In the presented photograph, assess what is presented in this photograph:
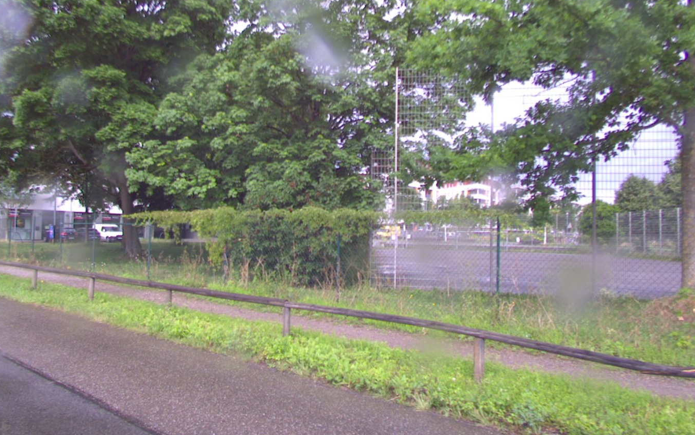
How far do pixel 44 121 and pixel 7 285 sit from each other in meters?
7.00

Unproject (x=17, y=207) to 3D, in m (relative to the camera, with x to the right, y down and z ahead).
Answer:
(-32.80, -0.90, 48.05)

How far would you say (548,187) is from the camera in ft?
34.0

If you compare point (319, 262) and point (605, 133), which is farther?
point (319, 262)

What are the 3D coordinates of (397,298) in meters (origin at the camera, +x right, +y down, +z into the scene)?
(1.17, 1.89, 12.56)

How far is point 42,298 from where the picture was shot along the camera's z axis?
9454 millimetres

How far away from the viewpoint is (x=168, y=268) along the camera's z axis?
18.9 meters

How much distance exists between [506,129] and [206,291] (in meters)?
6.80

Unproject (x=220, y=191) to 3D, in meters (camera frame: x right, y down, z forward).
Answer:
(-3.84, -0.76, 15.26)

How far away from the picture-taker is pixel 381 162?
53.1ft

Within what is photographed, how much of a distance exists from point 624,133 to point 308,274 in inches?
301

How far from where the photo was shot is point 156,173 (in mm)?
17494

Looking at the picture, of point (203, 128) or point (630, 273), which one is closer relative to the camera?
point (630, 273)

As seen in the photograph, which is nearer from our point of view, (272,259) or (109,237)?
(272,259)

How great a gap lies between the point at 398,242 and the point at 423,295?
5.14ft

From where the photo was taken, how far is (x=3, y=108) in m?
19.8

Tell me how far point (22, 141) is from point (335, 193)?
40.9ft

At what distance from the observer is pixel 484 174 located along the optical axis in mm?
9851

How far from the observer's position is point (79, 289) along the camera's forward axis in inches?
441

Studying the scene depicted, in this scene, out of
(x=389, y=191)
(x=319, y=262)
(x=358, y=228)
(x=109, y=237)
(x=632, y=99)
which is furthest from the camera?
(x=109, y=237)

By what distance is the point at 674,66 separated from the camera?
9.98 meters

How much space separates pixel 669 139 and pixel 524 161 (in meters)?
6.32

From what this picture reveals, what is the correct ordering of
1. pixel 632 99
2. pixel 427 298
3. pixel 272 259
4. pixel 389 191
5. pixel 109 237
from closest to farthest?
pixel 632 99, pixel 427 298, pixel 272 259, pixel 389 191, pixel 109 237
